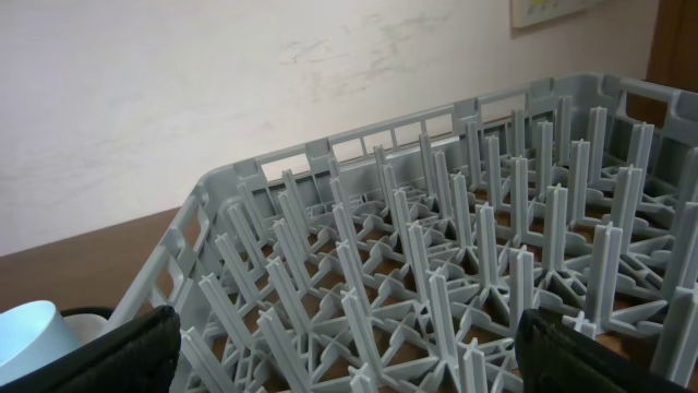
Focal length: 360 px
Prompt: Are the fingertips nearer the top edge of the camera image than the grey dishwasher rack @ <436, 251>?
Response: no

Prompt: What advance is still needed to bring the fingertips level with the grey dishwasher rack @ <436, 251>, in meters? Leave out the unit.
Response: 0.224

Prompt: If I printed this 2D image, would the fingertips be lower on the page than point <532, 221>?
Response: yes

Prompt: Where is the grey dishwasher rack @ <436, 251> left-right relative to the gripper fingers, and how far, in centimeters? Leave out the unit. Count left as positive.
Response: -8.8

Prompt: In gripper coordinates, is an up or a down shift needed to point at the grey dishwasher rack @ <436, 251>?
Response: down

